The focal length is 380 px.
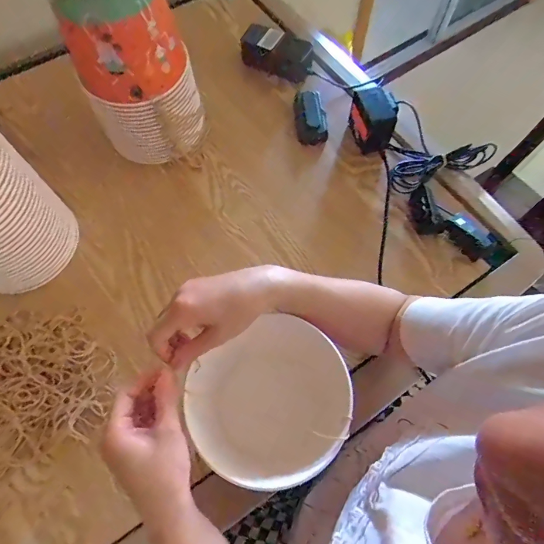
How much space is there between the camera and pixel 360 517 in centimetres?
33.8

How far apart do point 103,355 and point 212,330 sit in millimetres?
237

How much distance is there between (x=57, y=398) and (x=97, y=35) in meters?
0.43

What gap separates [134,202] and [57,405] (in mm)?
313

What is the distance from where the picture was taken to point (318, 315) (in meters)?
0.39

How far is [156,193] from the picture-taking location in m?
0.61

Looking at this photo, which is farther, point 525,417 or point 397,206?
point 397,206

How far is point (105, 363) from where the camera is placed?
495 millimetres

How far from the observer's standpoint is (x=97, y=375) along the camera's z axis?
487 mm

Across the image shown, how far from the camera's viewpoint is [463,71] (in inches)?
20.13

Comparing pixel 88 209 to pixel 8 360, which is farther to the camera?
pixel 88 209

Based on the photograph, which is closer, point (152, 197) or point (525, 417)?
point (525, 417)

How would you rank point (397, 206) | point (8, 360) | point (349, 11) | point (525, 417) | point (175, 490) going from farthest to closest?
1. point (349, 11)
2. point (397, 206)
3. point (8, 360)
4. point (175, 490)
5. point (525, 417)

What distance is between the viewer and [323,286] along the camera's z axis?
391 mm

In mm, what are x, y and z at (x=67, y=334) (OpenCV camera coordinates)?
(-270, 83, 499)

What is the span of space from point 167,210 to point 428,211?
400mm

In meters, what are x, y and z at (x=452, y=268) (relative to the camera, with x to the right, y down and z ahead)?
(0.265, -0.006, 0.554)

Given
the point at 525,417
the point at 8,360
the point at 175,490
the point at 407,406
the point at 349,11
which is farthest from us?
the point at 349,11

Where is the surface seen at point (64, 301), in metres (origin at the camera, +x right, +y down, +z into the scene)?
(-0.288, 0.040, 0.521)

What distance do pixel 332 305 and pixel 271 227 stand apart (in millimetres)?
221

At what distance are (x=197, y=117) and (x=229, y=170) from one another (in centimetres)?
10.1

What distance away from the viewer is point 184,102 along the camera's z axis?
569mm

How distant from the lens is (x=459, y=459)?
0.948 ft
